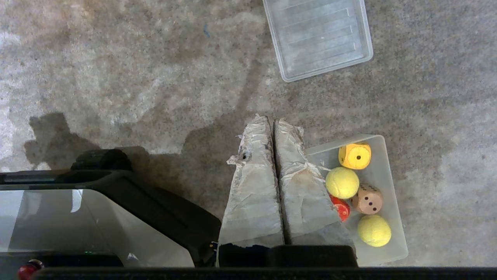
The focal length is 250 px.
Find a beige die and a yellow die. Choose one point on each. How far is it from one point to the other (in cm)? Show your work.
Beige die: at (367, 199), depth ≈ 51.0 cm
Yellow die: at (354, 156), depth ≈ 48.6 cm
Gap in the image plane ≈ 9.7 cm
Depth gap = 51.0 − 48.6 = 2.4 cm
Total distance = √(gap in the image plane² + depth gap²) = √(9.7² + 2.4²) = 10.0 cm
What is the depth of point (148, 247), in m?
0.336
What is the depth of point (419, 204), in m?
0.559
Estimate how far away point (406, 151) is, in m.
0.536
